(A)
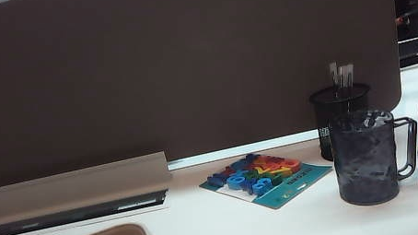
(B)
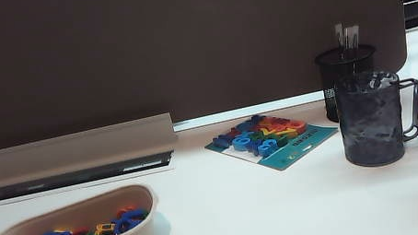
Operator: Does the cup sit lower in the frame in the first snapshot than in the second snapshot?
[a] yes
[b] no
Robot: [a] yes
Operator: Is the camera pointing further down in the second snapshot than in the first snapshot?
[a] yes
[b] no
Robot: [a] yes
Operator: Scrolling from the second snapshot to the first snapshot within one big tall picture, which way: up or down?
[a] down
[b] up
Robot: [b] up
